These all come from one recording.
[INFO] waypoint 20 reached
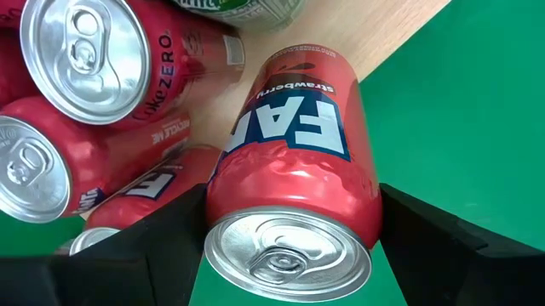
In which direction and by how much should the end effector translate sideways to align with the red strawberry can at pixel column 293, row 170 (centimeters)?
Something like 0.4 centimeters left.

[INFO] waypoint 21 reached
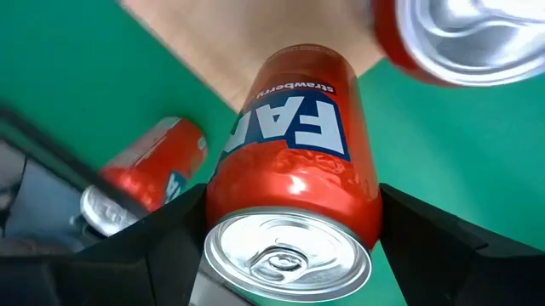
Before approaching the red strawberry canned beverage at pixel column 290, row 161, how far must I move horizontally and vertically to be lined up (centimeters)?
Go 0.5 centimeters left and 2.3 centimeters up.

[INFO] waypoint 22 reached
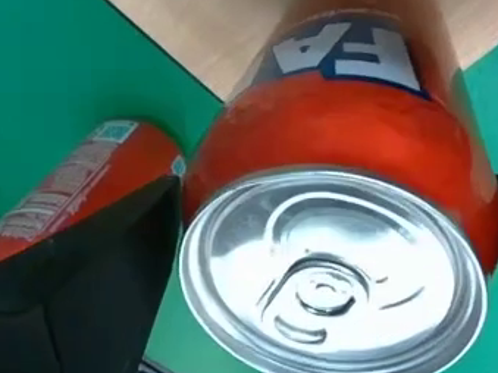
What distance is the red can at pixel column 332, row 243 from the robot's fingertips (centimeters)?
I'd put it at 2.3 centimeters.

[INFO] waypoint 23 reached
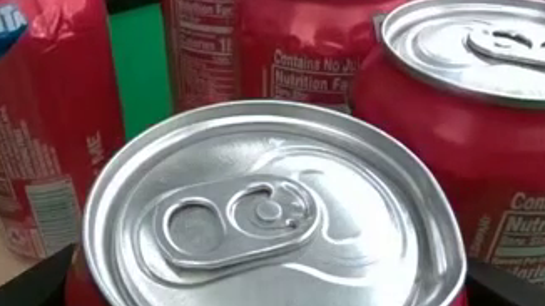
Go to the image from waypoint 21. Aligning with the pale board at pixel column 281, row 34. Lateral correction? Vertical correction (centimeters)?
Translate 0.3 centimeters left and 6.5 centimeters up.

